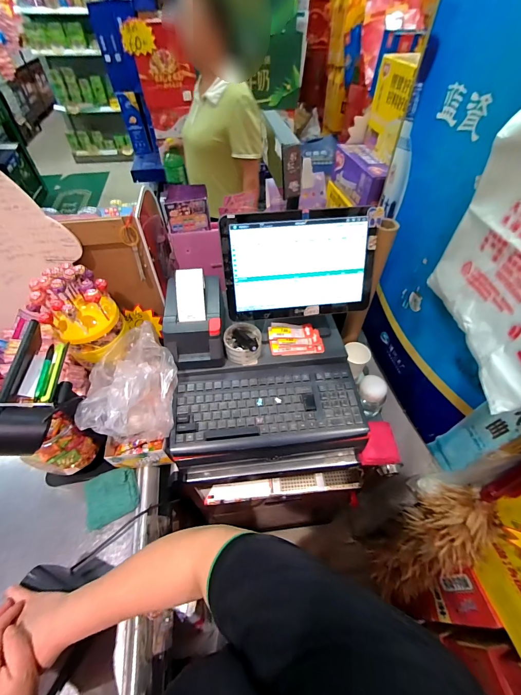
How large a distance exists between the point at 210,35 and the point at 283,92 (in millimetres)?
657

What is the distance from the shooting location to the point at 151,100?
1565 mm

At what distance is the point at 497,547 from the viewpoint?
594mm

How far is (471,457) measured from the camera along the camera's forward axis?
57.3cm

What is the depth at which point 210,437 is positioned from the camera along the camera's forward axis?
1.875 feet

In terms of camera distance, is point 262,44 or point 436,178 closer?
point 436,178

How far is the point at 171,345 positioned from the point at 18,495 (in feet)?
1.530

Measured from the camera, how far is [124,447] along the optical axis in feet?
2.053

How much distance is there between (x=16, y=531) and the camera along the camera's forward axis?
1.936ft

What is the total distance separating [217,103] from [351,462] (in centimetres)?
139.4

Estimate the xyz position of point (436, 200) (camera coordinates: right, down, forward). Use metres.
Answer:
(0.337, -0.282, 0.567)

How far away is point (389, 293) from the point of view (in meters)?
0.749

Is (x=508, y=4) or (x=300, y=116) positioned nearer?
(x=508, y=4)

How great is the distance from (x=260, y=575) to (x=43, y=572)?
423mm

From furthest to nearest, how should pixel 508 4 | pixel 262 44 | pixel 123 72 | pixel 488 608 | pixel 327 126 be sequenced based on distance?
pixel 327 126 > pixel 123 72 > pixel 262 44 > pixel 488 608 > pixel 508 4

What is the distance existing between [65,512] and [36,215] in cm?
59.6

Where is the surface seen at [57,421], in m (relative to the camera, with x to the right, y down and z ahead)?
(-0.390, 0.142, 0.569)

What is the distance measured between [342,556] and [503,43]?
5.104 feet

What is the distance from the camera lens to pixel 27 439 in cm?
44.3

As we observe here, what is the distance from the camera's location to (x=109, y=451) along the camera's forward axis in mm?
616

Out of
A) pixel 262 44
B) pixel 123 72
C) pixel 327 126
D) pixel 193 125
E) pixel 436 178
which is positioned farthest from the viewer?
pixel 327 126

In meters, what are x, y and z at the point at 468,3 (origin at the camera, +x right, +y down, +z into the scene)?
(0.320, -0.530, 0.456)

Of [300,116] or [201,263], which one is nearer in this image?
[201,263]
